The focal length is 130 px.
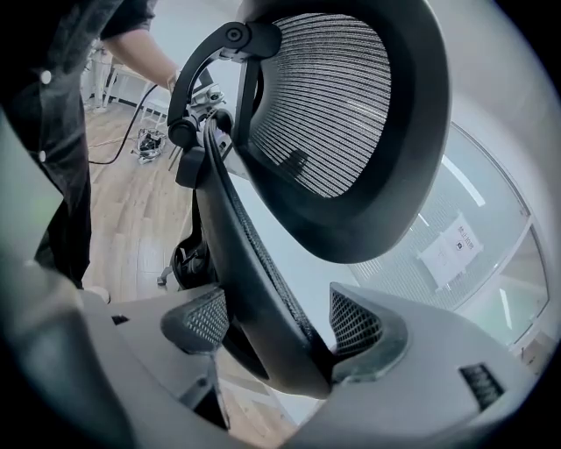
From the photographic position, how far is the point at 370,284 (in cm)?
88.1

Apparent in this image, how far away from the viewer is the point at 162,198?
96.4cm

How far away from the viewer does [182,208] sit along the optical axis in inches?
42.28

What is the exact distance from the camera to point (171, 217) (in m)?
0.937

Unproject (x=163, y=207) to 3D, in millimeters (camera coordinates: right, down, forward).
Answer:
(-1034, -133, 929)

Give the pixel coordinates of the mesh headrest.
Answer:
(342, 113)

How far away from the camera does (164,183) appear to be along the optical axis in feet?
3.479

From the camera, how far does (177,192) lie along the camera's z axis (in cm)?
112.7

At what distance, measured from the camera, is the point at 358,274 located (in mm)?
948

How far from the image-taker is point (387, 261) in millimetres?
822
